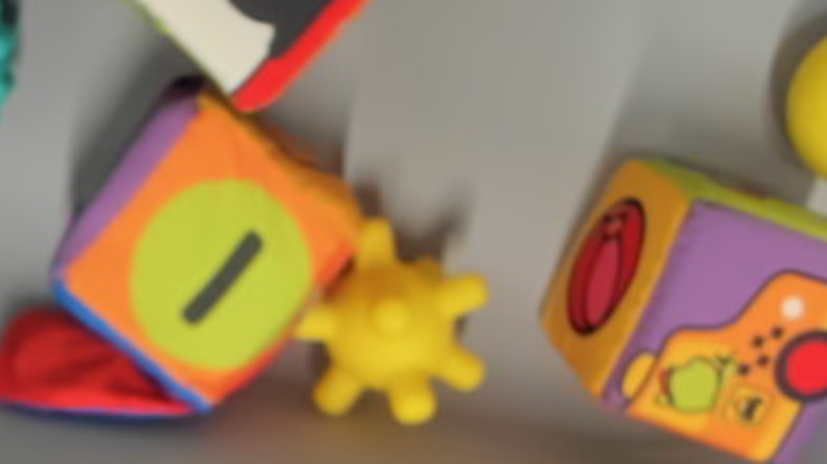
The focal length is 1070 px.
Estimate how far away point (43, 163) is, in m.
0.42
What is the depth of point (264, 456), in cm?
37.6
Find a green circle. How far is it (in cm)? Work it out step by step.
Location: (222, 271)
Edge pixels: (161, 351), (275, 199)
Size in the image = √((275 − 161)² + (351 − 199)²) = 190 px
Physical size ≈ 6.4 cm
Depth = focal length × physical size / size in the image = 1070 × 6.4 / 190 = 36.0 cm
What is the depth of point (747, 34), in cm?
39.7
